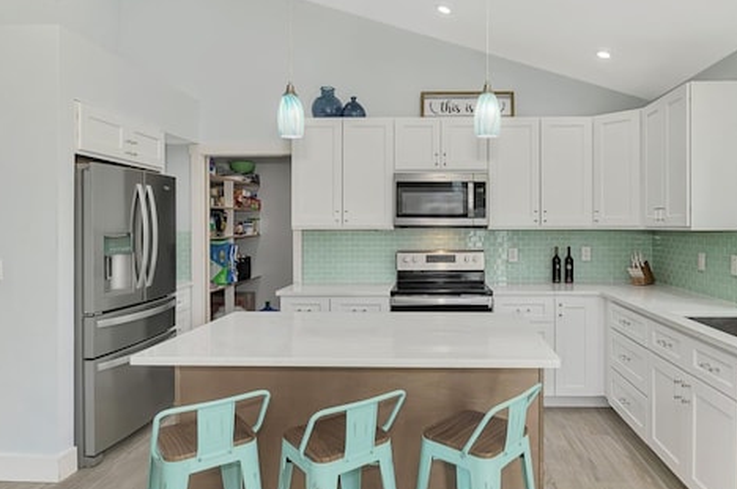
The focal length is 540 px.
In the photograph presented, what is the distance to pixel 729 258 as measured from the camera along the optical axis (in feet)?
10.4

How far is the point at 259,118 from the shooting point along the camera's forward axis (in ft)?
15.3

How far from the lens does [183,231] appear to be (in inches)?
193

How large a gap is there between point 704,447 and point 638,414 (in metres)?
0.87

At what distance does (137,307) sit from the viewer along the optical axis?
366 centimetres

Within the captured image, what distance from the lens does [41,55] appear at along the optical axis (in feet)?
10.2

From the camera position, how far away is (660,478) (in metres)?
2.84

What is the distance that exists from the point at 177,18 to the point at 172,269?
87.7 inches

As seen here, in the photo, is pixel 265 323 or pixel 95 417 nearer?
pixel 265 323

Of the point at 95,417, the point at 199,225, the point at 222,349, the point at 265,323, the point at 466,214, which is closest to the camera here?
the point at 222,349

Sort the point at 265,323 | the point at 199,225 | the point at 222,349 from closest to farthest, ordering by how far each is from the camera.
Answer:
1. the point at 222,349
2. the point at 265,323
3. the point at 199,225

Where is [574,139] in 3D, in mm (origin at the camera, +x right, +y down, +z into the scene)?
(1631, -837, 4096)

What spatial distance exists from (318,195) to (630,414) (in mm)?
2721

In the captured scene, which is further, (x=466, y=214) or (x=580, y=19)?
(x=466, y=214)

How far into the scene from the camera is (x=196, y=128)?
469 cm

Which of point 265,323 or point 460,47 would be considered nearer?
point 265,323

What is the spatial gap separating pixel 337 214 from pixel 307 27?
5.42 feet

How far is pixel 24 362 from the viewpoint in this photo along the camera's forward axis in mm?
3204

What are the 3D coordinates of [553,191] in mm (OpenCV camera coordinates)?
(1470, -426, 4133)

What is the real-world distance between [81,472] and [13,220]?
146cm

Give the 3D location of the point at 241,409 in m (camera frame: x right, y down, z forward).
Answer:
(-0.53, 0.70, 2.38)

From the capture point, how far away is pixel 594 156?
161 inches

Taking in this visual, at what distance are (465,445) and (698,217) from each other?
2256 millimetres
